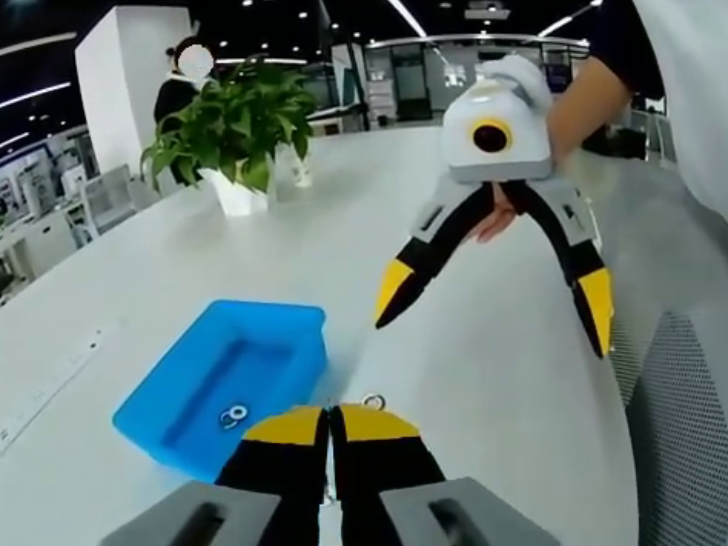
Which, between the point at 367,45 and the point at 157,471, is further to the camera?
the point at 367,45

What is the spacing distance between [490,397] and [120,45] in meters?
3.52

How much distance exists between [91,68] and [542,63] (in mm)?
6860

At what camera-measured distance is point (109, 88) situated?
202.6 centimetres

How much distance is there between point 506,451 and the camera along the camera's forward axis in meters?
0.19

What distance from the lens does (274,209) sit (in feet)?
2.26

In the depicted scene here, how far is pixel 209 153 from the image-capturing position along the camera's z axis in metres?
0.52

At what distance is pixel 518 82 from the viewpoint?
0.564ft

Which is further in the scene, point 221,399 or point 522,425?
point 221,399

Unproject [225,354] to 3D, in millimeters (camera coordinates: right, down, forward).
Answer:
(-137, 83, 296)

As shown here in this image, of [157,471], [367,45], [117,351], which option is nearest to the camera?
[157,471]

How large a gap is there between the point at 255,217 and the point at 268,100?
249 millimetres

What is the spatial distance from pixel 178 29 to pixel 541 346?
4.00m

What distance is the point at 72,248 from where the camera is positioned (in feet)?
5.54

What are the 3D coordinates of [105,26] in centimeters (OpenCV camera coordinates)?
(-243.2, -240.0, 166.1)

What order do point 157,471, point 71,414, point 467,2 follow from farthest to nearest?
point 467,2
point 71,414
point 157,471

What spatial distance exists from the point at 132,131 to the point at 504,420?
10.866 ft

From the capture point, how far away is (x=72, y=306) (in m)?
0.41

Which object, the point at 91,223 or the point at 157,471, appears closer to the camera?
the point at 157,471

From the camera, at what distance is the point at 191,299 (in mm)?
405

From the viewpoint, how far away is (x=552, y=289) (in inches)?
13.00

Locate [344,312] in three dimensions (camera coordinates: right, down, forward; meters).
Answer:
(-0.020, 0.043, 0.348)

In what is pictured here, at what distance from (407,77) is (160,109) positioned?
5.23 meters
